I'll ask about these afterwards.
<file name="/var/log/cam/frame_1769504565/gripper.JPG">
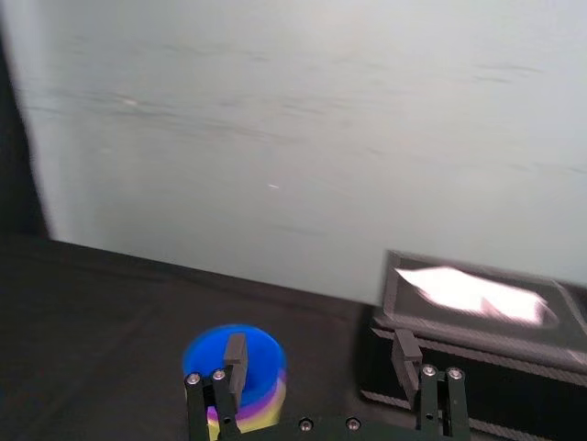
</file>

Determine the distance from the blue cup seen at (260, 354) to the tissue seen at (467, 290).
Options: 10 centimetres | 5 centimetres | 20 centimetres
20 centimetres
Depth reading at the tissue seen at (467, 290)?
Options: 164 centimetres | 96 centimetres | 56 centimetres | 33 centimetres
33 centimetres
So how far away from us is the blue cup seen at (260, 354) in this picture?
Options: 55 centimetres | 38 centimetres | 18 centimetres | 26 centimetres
26 centimetres
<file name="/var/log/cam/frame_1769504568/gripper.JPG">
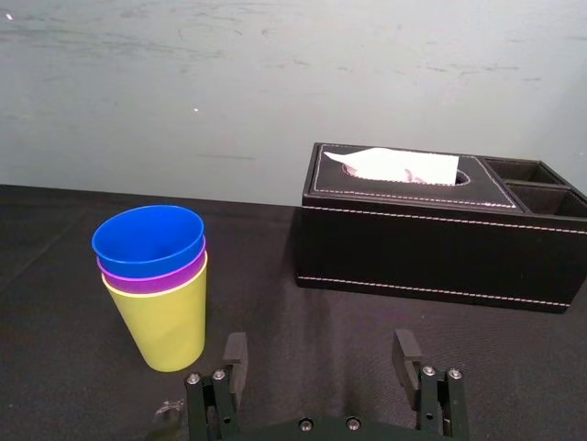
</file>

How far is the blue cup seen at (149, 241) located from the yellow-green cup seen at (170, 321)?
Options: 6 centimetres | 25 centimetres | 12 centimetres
6 centimetres
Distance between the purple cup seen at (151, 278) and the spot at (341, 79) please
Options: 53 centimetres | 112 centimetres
53 centimetres
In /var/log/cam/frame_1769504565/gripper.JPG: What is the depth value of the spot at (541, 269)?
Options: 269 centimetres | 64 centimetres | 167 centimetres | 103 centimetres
64 centimetres
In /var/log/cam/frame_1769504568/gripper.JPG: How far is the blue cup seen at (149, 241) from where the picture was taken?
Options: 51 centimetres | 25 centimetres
25 centimetres
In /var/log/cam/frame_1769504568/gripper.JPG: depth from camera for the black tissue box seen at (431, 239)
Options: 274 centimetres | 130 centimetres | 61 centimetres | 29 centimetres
29 centimetres
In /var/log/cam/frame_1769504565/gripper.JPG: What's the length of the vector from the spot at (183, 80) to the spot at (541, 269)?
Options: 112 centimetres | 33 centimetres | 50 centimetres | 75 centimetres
75 centimetres
